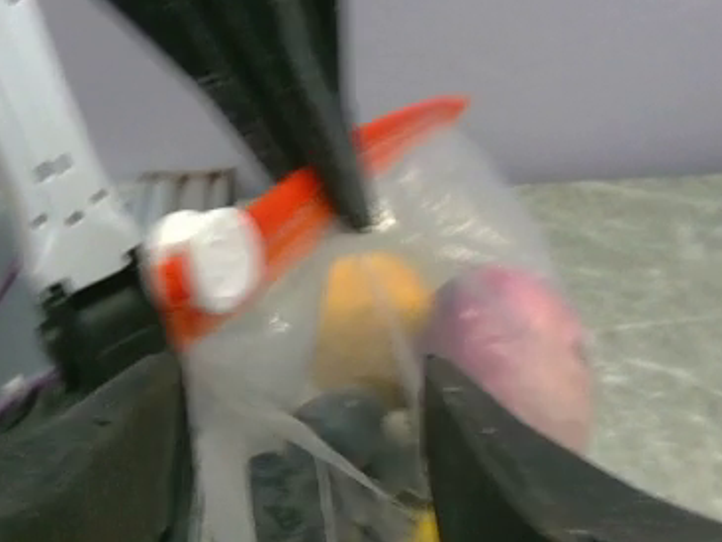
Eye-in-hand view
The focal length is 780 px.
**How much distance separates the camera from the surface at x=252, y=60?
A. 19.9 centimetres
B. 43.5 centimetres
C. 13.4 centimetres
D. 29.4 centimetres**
C

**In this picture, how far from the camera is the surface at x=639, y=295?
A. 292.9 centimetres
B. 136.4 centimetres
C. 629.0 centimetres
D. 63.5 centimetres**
D

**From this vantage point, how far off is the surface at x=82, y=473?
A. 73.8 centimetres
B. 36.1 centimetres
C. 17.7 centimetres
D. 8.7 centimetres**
D

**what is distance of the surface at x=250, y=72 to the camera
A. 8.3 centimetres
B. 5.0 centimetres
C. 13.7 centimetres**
C

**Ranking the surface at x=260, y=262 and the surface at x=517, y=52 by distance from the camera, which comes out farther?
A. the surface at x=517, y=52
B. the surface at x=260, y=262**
A

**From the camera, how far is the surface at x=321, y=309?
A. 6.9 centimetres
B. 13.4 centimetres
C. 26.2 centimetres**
B

